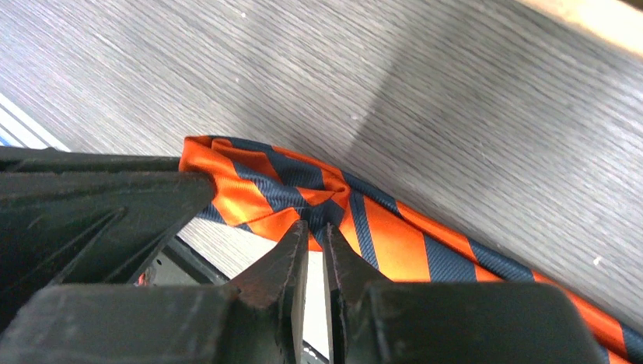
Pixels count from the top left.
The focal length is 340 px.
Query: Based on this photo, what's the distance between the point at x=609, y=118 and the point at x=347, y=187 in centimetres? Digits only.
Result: 9.3
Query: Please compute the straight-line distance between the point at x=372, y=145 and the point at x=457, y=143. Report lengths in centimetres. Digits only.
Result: 3.5
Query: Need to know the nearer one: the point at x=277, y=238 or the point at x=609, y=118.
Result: point at x=609, y=118
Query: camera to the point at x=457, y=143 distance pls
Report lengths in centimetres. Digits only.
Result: 13.0
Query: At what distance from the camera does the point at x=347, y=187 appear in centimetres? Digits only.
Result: 14.8
